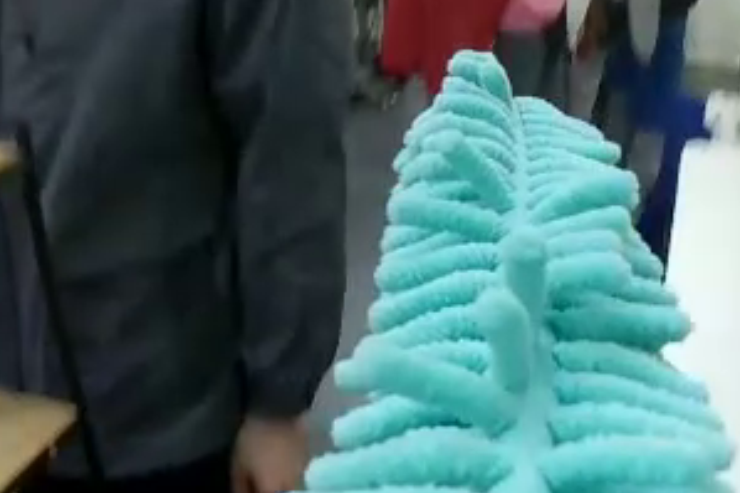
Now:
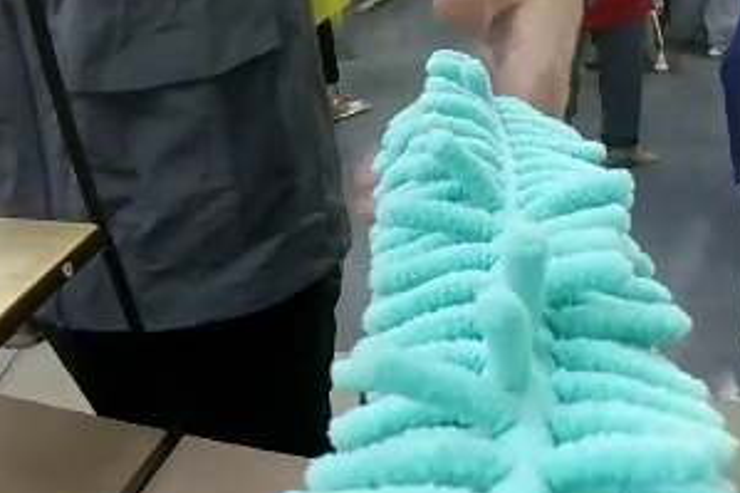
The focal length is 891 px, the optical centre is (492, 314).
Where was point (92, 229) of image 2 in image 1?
[73, 410]
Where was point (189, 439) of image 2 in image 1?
out of view
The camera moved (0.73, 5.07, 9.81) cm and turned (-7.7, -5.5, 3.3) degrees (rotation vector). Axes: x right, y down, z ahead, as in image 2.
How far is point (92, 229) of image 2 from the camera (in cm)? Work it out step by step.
Same point in image 1: (73, 410)
Lens distortion: too large to triangulate
Estimated depth ≈ 46.4 cm
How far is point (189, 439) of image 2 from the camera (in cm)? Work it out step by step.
Same point in image 1: out of view, so can't triangulate
Estimated depth ≈ 55.9 cm
